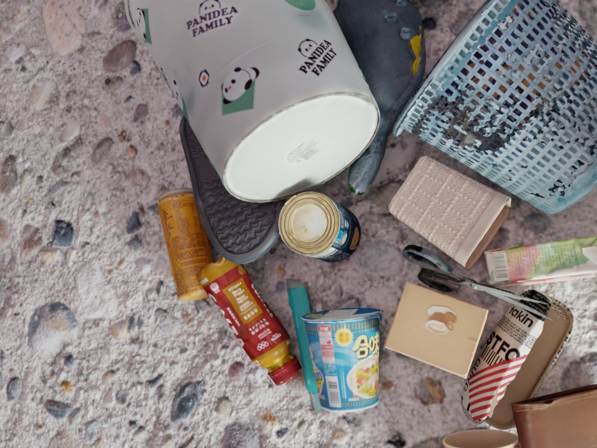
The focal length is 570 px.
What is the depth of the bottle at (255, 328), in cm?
72.2
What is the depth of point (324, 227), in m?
0.658
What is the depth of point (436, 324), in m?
0.614
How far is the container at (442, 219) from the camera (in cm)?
67.0
